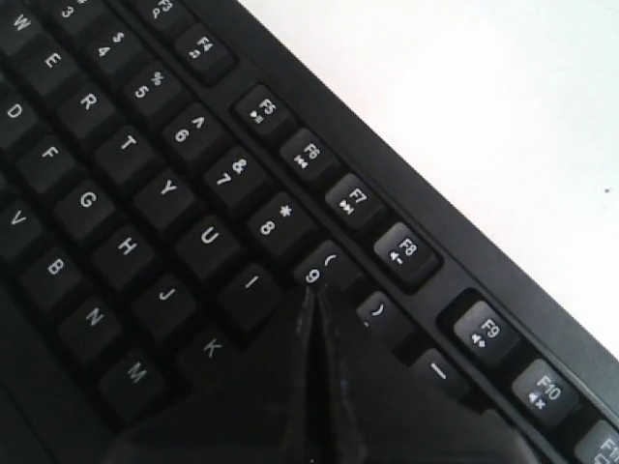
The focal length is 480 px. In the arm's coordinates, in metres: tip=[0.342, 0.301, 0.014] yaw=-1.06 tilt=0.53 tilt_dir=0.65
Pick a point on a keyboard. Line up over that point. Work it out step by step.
Keyboard: pixel (188, 179)
Going straight down, the gripper lands at: (315, 344)
Error right in the picture ≈ -0.039 m
Error up in the picture ≈ 0.045 m
Picture right, in the arm's axes = (cos(yaw), sin(yaw)) = (cos(-1.06), sin(-1.06)) = (0.489, -0.872)
Picture up, in the arm's axes = (-sin(yaw), cos(yaw)) = (0.872, 0.489)
Move = error right * picture right + error up * picture up = -0.039 * (0.489, -0.872) + 0.045 * (0.872, 0.489) = (0.020, 0.056) m
Target = tip + move = (0.342, 0.301) + (0.020, 0.056) = (0.362, 0.357) m
Length of the move = sqrt(0.020^2 + 0.056^2) = 0.059 m
Lined up before the move (within 0.02 m)? 0.059 >= 0.02, so no
